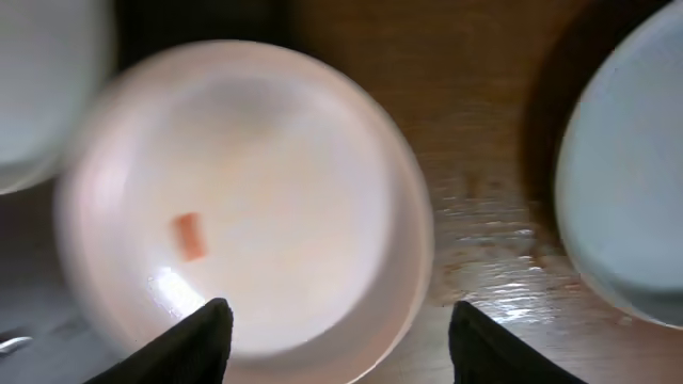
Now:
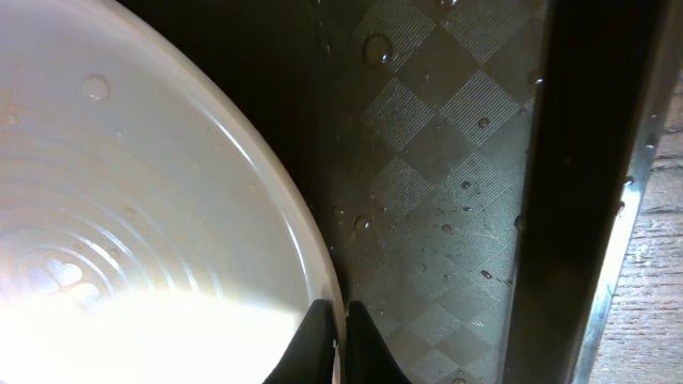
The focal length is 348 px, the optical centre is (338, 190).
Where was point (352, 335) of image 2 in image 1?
on the gripper
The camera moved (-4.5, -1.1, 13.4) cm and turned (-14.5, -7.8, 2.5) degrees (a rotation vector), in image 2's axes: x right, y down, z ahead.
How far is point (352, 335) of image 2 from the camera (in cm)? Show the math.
Match in image 1: it moves with the camera, so can't triangulate
Depth ≈ 7.2 cm
